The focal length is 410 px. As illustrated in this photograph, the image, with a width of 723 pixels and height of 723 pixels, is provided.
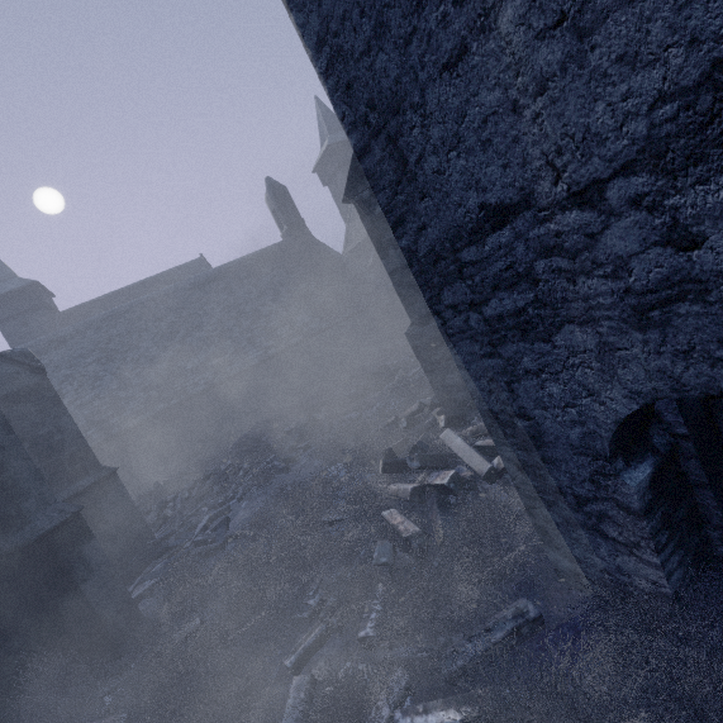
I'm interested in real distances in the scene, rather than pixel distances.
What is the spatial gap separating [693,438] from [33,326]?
38580mm

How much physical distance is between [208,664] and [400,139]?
534cm

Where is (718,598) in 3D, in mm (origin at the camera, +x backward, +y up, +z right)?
(-2548, -1491, 2246)

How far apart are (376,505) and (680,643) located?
383 cm

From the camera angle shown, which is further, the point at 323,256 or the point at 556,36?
the point at 323,256

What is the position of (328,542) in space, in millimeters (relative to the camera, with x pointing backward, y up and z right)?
(-5569, -2496, -457)

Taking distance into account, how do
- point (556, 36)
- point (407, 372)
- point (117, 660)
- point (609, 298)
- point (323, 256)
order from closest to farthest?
1. point (556, 36)
2. point (609, 298)
3. point (117, 660)
4. point (407, 372)
5. point (323, 256)

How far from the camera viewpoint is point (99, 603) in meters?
5.42

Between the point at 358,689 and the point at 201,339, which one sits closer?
the point at 358,689

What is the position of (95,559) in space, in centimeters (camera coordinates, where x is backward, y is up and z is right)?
(-566, -277, -373)

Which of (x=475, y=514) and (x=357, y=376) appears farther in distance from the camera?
(x=357, y=376)

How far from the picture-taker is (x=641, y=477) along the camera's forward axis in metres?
2.55

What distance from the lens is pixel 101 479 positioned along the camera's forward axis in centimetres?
848

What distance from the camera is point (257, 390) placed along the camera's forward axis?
19264 millimetres

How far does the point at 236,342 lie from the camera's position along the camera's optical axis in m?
20.2

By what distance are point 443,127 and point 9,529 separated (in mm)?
6763

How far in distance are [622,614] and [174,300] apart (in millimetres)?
24396

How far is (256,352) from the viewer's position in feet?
64.4

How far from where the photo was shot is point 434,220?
9.35 ft

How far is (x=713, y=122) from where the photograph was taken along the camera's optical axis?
145cm

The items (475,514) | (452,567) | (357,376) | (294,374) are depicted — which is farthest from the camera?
(294,374)

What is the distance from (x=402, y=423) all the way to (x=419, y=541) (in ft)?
12.4

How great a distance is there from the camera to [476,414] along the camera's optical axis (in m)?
7.26
